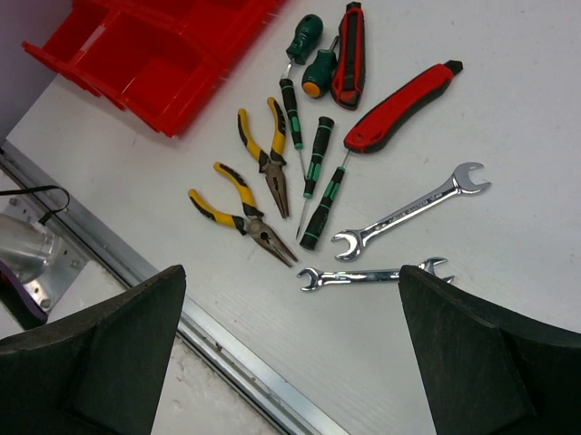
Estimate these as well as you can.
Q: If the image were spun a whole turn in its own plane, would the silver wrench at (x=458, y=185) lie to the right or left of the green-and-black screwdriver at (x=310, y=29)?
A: right
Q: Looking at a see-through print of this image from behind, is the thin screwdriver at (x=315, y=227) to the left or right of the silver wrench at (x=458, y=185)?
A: right
